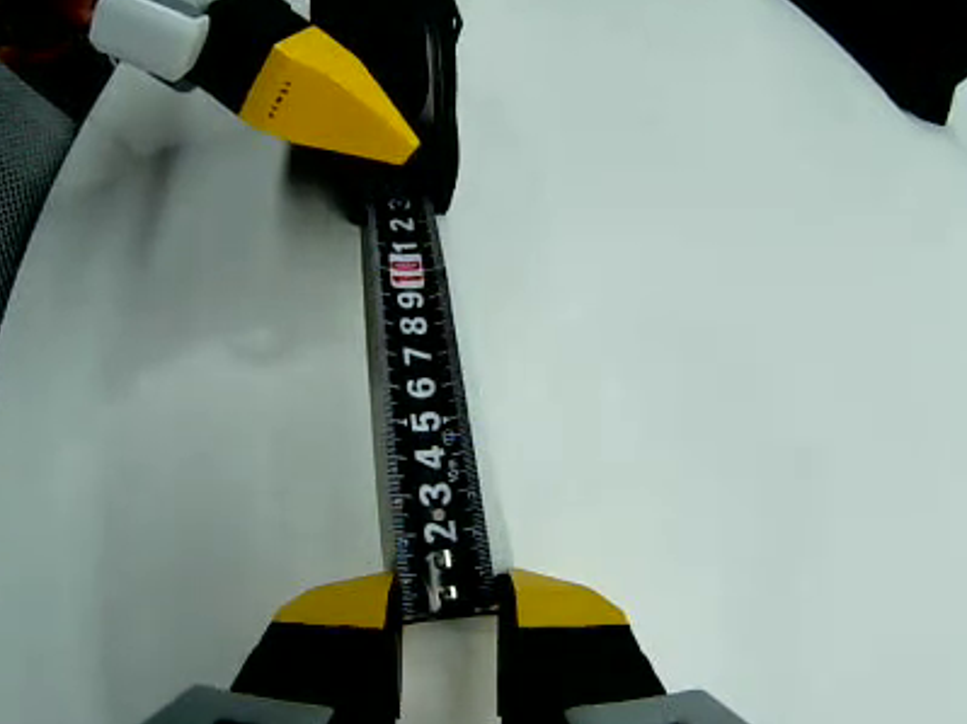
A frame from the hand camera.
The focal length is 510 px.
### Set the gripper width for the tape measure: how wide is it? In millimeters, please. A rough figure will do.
roughly 22mm

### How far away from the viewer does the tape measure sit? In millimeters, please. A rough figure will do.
roughly 113mm

